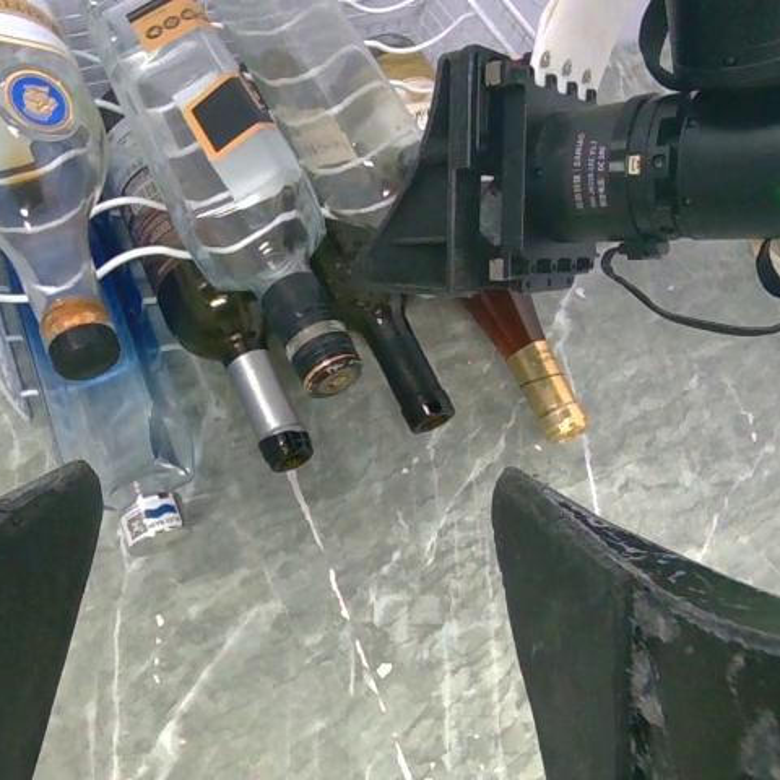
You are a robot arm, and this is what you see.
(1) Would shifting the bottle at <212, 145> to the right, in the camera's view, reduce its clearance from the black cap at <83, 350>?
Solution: no
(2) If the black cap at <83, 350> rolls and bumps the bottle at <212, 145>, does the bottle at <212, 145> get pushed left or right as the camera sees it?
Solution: right
